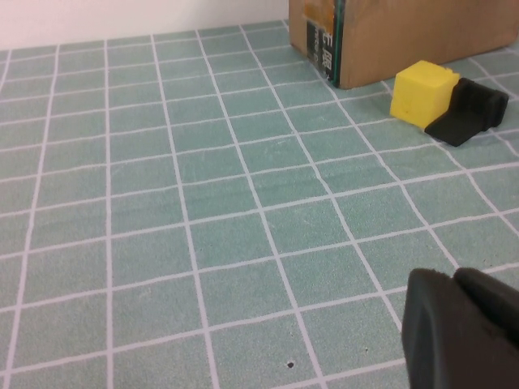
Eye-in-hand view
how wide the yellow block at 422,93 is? About 0.045 metres across.
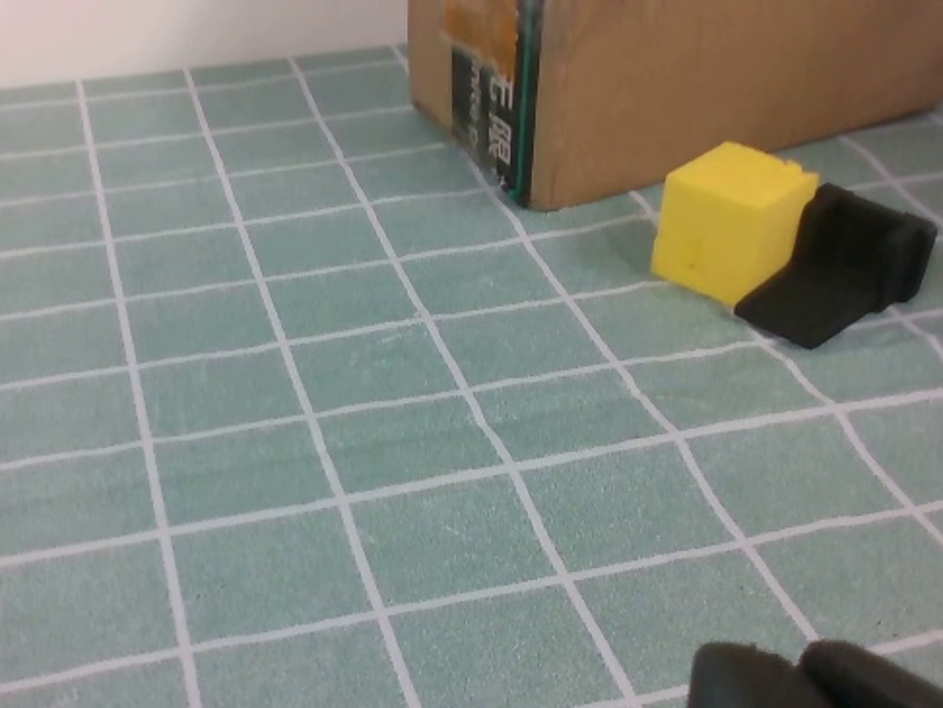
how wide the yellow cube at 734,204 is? About 0.044 metres across.
